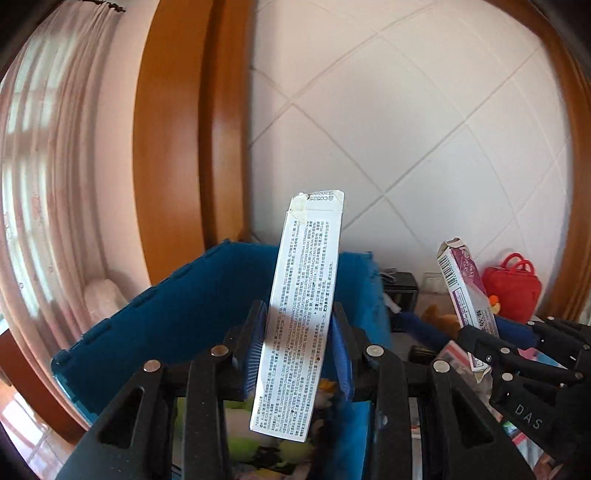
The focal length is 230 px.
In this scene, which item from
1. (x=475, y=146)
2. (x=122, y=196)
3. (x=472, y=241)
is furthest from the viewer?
(x=122, y=196)

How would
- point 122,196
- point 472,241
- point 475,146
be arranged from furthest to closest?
point 122,196 > point 472,241 > point 475,146

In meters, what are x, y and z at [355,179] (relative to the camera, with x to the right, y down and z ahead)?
(0.178, -0.206, 0.625)

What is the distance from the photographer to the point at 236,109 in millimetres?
522

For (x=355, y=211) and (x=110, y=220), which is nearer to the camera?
(x=355, y=211)

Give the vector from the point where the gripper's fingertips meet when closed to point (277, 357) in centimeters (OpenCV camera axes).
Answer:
(-0.8, 1.6, -3.2)

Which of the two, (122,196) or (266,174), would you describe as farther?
(122,196)

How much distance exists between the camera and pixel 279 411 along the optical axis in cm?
8.8

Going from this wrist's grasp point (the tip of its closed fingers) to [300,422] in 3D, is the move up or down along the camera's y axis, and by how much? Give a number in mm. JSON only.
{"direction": "down", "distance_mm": 46}

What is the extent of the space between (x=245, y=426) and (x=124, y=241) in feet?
3.427

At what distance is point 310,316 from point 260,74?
758 mm

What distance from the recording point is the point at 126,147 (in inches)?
29.14

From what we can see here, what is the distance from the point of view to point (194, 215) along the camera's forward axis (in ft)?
1.957

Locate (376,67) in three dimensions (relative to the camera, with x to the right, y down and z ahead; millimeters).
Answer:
(248, -554, 490)

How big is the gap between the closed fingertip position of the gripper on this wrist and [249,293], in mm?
514

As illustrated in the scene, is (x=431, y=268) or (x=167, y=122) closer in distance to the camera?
(x=167, y=122)

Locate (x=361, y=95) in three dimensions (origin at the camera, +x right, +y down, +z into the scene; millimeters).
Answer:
(196, -456, 535)

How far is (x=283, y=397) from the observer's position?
3.54 inches

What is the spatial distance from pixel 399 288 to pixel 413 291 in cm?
4.4

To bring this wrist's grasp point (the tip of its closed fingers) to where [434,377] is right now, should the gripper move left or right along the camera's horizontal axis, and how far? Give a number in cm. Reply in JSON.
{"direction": "right", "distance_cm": 4.5}

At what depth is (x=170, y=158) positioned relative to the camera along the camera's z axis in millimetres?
554

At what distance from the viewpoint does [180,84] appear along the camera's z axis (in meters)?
0.471

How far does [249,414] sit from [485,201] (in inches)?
34.36

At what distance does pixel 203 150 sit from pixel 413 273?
75.7 centimetres

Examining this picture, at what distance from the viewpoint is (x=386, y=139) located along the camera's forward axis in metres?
0.567

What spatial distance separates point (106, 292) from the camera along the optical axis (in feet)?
2.583

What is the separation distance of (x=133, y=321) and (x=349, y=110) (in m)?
0.725
